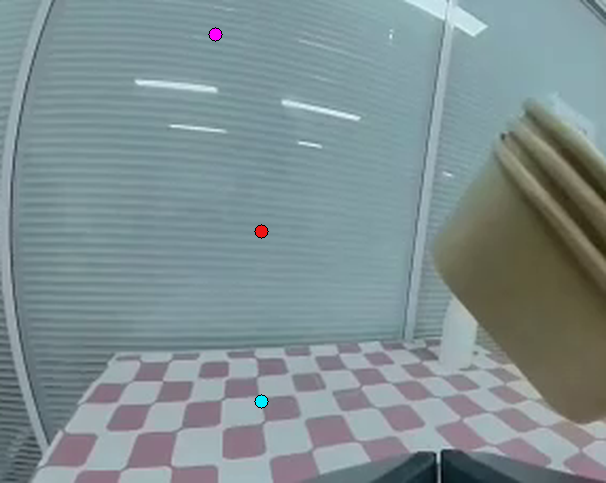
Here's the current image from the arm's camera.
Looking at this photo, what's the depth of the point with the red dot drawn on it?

848 mm

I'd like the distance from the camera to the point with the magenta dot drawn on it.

784 mm

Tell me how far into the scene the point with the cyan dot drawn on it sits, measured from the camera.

579 mm

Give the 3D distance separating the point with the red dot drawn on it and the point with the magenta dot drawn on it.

507 mm

